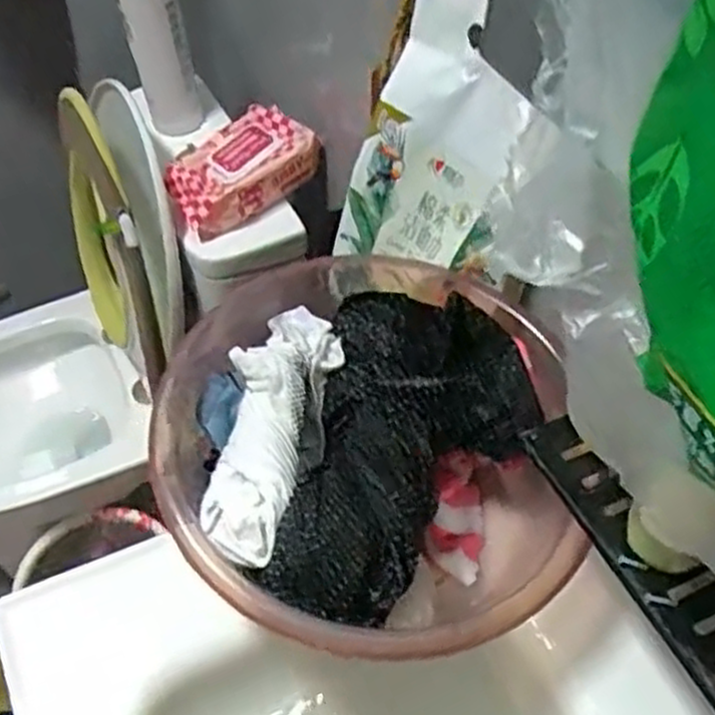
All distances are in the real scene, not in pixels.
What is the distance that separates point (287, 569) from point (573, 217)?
288 millimetres

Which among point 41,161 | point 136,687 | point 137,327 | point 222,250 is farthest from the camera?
point 41,161

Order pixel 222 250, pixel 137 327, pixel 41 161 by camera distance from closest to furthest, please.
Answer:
1. pixel 222 250
2. pixel 137 327
3. pixel 41 161

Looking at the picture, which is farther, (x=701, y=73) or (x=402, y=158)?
(x=402, y=158)

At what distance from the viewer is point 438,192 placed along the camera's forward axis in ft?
2.223

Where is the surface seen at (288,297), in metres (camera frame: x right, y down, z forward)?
(-0.060, -0.051, 0.656)

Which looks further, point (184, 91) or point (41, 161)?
point (41, 161)

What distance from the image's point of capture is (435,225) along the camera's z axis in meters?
0.688

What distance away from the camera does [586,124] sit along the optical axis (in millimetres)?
340

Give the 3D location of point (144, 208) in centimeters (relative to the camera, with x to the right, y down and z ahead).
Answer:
(-31.8, -22.2, 114.2)

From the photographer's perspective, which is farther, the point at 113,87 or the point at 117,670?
the point at 113,87

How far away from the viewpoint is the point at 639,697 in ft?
1.960

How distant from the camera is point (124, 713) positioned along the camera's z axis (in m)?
0.591

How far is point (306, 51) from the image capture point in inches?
47.08

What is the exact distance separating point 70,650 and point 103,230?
19.91 inches

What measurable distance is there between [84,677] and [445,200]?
19.47 inches

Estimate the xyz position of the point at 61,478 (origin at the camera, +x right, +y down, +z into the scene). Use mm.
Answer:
(-442, 181, 1119)

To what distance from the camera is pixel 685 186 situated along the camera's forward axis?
274 mm

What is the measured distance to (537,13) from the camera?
341 mm

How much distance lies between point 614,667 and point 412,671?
158mm

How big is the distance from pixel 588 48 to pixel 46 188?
4.007 feet

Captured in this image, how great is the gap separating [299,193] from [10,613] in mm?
589

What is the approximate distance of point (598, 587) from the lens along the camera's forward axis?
2.018 ft
